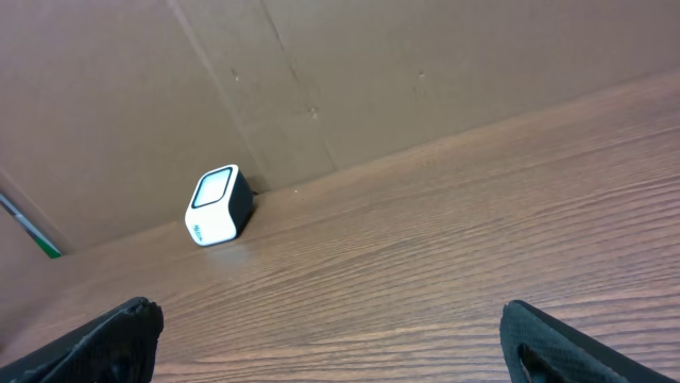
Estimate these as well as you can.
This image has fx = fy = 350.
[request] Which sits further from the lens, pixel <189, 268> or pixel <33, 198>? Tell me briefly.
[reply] Looks like pixel <33, 198>.
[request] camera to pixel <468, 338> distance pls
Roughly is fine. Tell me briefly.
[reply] Pixel <468, 338> sits about 27 cm away.
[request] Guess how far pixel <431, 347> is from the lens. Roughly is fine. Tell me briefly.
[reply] It's roughly 27 cm from the lens.
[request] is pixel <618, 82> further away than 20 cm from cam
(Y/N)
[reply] Y.
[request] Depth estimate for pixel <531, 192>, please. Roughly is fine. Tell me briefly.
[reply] Close to 39 cm.
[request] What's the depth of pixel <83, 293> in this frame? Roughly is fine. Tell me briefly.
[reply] I'd say 63 cm.
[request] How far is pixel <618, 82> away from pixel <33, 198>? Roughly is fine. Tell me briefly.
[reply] roughly 120 cm
